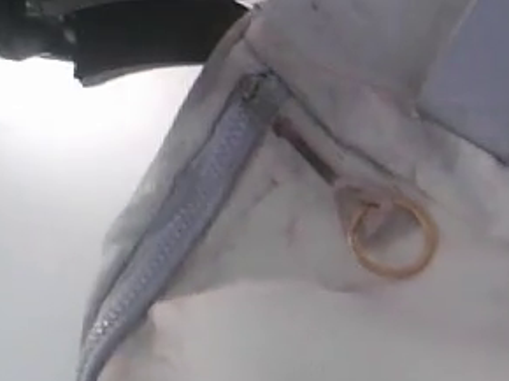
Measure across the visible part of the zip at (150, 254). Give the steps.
Actual span ≈ 1.7 cm
Opposite edges: (136, 246), (177, 270)
Span in the image = √((177 - 136)² + (270 - 246)²) = 48 px
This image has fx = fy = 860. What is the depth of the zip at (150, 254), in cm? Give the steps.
Depth = focal length · actual span / span in the image = 860 · 1.7 / 48 = 30.5 cm
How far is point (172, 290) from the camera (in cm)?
31.0
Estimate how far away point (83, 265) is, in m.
0.517
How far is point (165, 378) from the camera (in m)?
0.296
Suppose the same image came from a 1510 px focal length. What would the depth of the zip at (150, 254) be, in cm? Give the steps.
Depth = focal length · actual span / span in the image = 1510 · 1.7 / 48 = 53.5 cm
